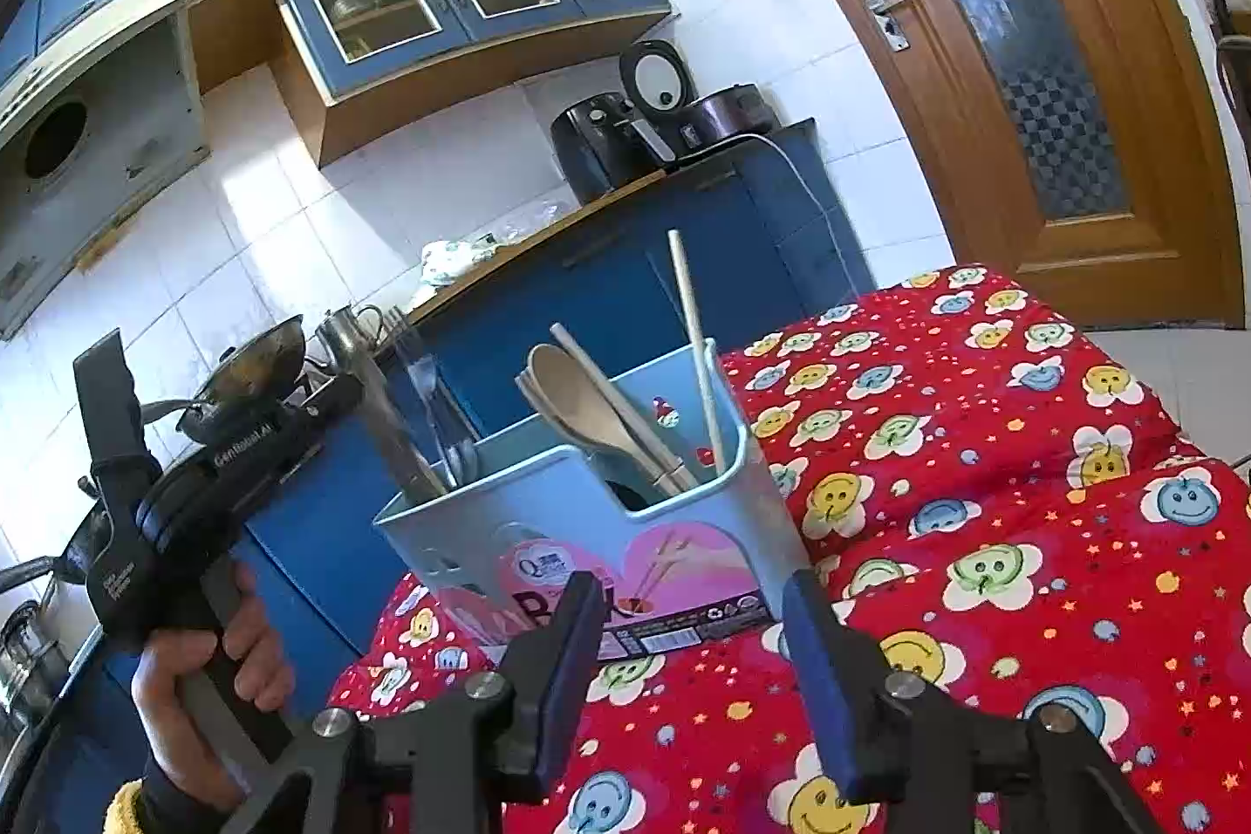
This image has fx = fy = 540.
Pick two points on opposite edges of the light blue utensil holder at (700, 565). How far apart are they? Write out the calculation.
Actual size: about 12.8 cm
Opposite edges: (535, 415), (645, 656)
Size in pixels = sqrt((645 - 535)^2 + (656 - 415)^2) = 265 px
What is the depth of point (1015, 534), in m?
0.183
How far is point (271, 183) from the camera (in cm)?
87.4
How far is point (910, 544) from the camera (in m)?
0.225
